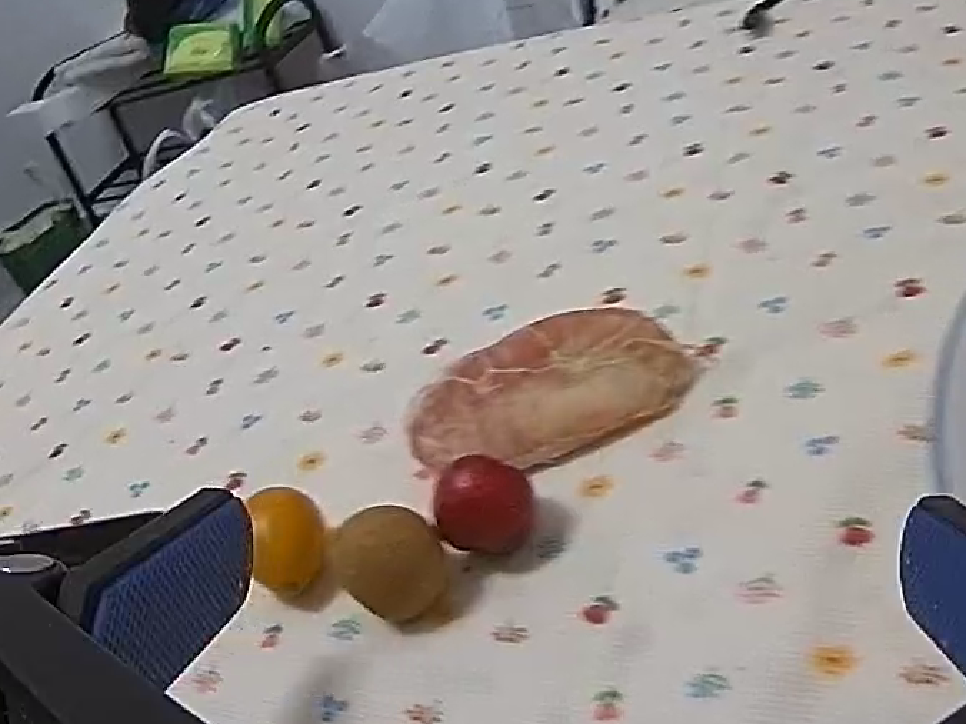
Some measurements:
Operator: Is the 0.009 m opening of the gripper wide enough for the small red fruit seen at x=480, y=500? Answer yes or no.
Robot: No.
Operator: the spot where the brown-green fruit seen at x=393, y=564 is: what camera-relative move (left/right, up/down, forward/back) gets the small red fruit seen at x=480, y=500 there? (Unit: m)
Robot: 0.019 to the left, then 0.013 down, then 0.009 back
